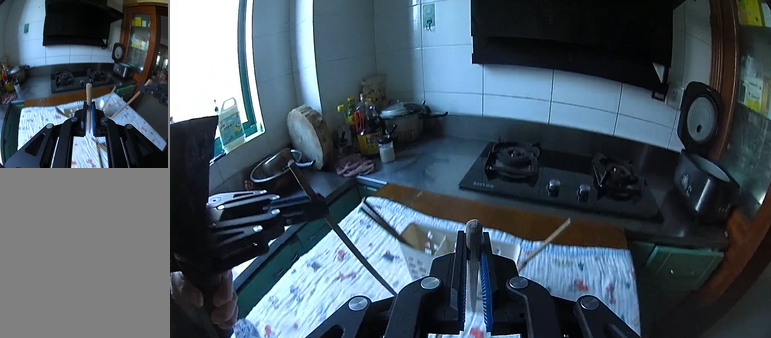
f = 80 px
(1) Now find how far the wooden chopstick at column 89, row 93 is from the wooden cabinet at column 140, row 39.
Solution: Somewhere around 1.332 metres.
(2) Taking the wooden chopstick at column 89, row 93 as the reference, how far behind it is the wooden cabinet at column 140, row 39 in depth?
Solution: Roughly 0.742 metres farther from the camera.
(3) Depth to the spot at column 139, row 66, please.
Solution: 0.997 metres.
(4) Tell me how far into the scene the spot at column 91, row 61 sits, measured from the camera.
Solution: About 1.203 metres from the camera.
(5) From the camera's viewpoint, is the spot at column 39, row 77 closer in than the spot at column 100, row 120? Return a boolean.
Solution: False
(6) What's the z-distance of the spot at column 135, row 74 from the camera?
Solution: Depth: 1.025 metres.
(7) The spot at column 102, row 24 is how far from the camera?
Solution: 0.854 metres or so.
